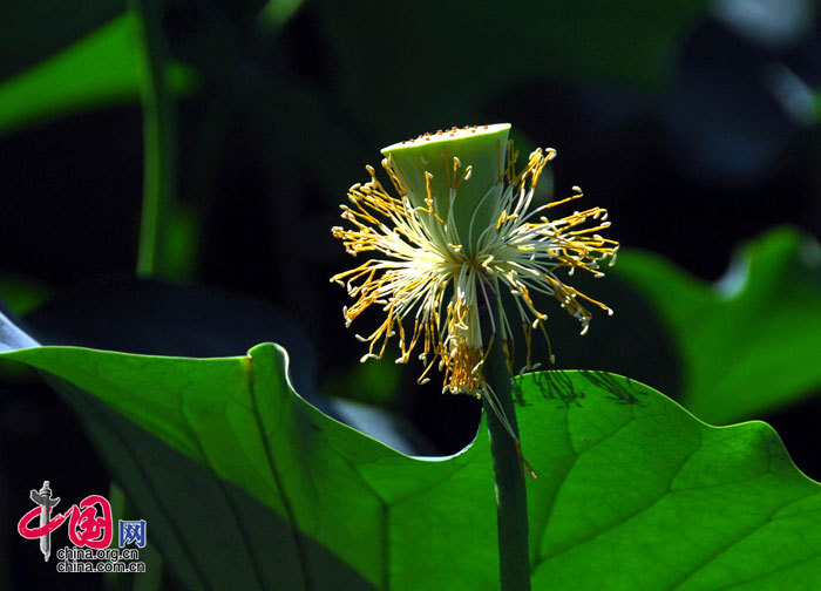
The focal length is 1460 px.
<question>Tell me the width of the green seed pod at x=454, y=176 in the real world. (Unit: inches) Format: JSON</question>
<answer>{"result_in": 1.3}</answer>
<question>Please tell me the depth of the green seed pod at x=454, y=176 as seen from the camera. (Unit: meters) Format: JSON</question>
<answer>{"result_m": 0.407}</answer>
